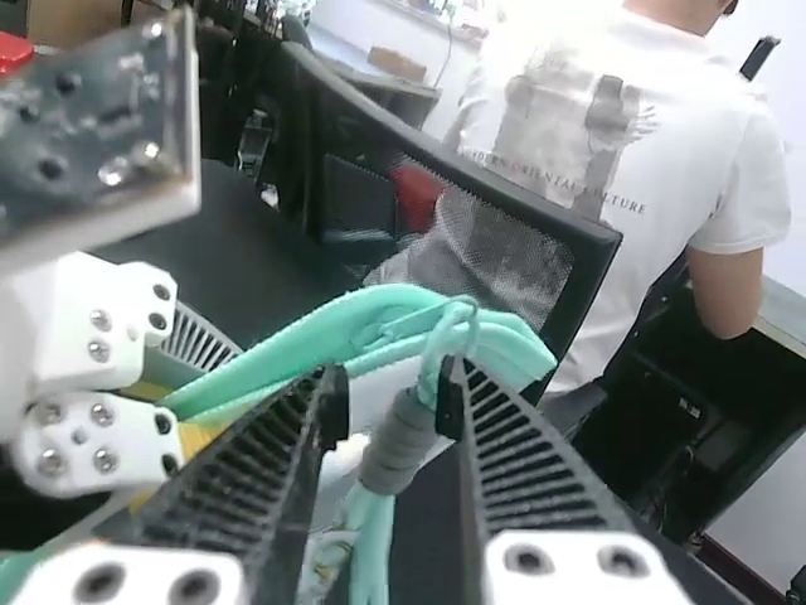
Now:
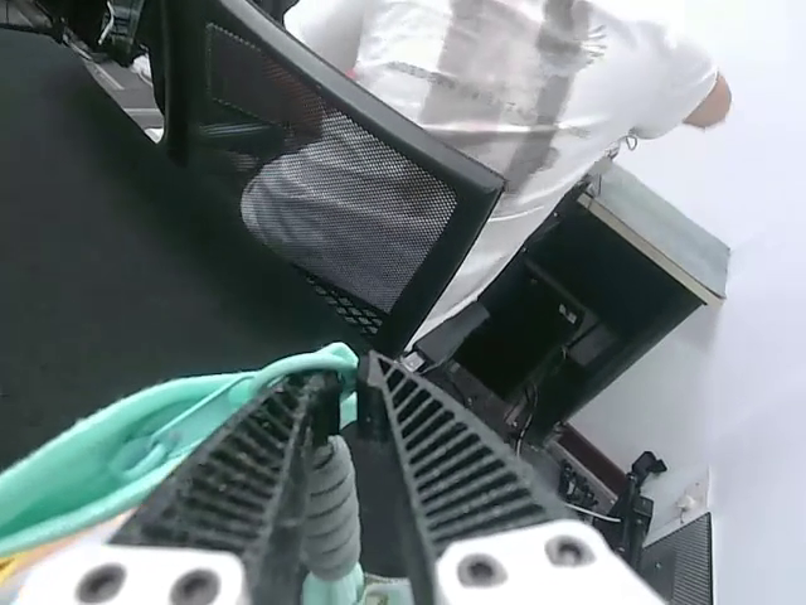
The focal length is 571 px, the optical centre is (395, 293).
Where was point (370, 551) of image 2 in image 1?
hidden
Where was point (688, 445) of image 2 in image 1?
out of view
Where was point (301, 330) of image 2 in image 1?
hidden
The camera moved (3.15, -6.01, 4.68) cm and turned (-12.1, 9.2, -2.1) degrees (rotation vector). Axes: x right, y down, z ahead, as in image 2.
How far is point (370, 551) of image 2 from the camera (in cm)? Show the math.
Same point in image 1: hidden, so can't triangulate
Depth by eye ≈ 39.6 cm
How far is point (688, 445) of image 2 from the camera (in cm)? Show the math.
Same point in image 1: out of view, so can't triangulate
Depth by eye ≈ 156.5 cm
